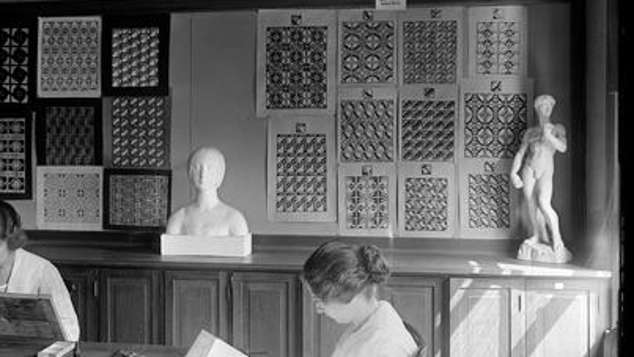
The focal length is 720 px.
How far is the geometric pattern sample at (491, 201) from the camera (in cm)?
399.8
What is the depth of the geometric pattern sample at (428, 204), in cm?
407.0
